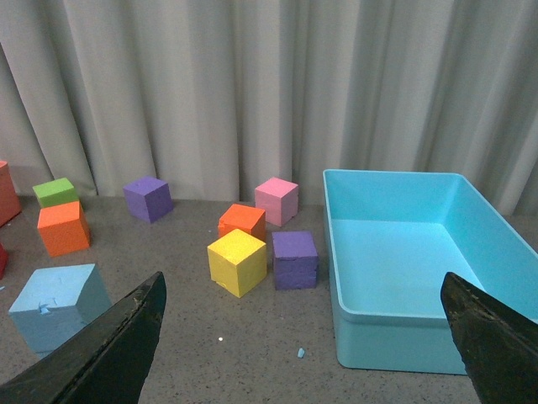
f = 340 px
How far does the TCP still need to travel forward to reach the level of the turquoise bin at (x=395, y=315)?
approximately 14.2 cm
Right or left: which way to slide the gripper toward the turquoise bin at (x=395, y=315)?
right
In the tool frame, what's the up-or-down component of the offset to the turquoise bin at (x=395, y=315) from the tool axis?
17.3 cm down
